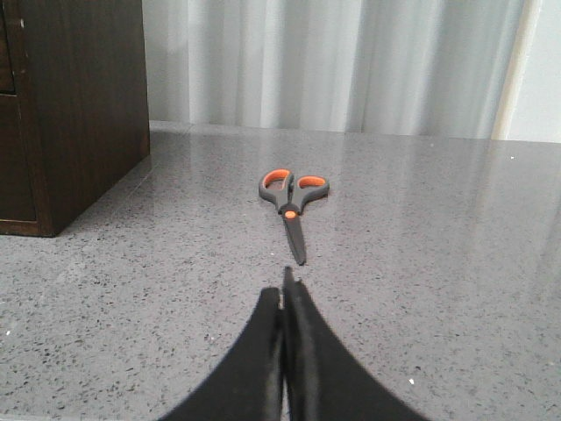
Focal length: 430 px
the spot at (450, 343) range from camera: 26 centimetres
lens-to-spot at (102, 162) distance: 43 centimetres
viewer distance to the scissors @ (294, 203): 43 centimetres
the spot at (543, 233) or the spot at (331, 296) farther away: the spot at (543, 233)
